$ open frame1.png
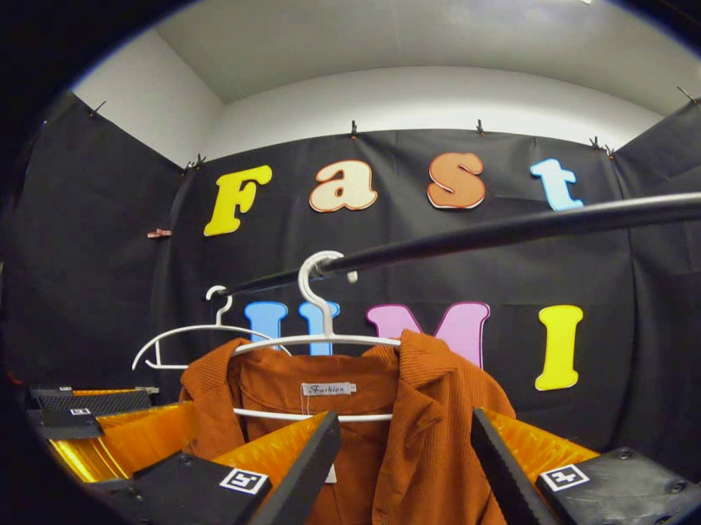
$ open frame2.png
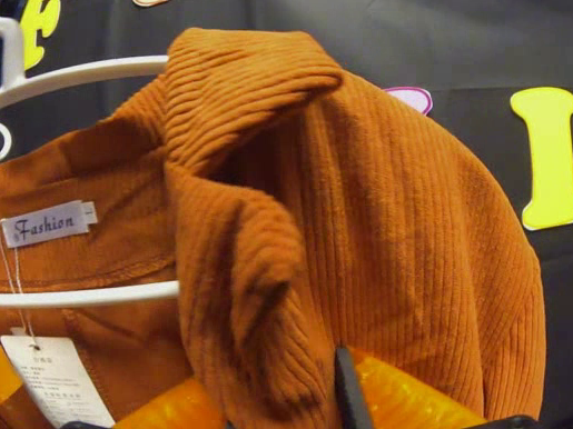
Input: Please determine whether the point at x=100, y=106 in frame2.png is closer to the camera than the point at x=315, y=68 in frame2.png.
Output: no
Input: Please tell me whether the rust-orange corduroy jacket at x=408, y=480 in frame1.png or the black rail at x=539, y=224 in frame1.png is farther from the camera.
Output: the rust-orange corduroy jacket
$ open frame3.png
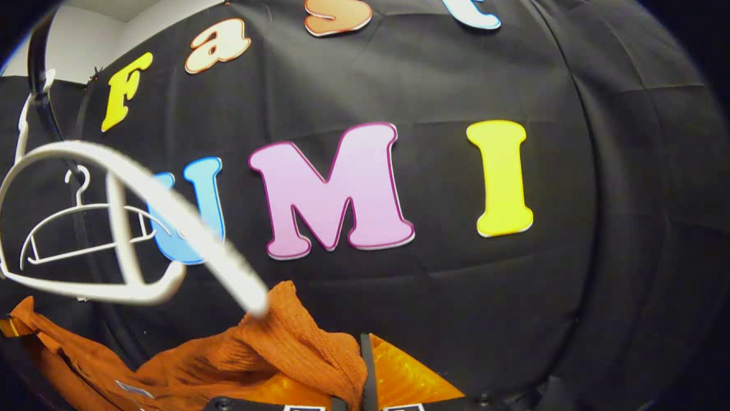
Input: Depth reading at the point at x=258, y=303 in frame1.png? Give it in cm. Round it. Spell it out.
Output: eighty-six centimetres
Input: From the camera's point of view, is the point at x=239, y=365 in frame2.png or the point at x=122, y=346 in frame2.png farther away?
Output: the point at x=122, y=346 in frame2.png
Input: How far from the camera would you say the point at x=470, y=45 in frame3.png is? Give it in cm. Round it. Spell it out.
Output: fifty-three centimetres
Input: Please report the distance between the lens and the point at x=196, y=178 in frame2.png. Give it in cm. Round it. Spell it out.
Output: nine centimetres
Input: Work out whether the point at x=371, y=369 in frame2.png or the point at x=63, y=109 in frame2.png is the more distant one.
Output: the point at x=63, y=109 in frame2.png
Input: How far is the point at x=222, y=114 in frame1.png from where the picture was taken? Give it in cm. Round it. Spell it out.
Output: one hundred eighty-nine centimetres
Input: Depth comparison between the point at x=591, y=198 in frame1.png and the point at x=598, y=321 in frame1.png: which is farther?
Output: the point at x=591, y=198 in frame1.png
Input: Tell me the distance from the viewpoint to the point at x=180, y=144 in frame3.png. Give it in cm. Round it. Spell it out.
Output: fifty-seven centimetres
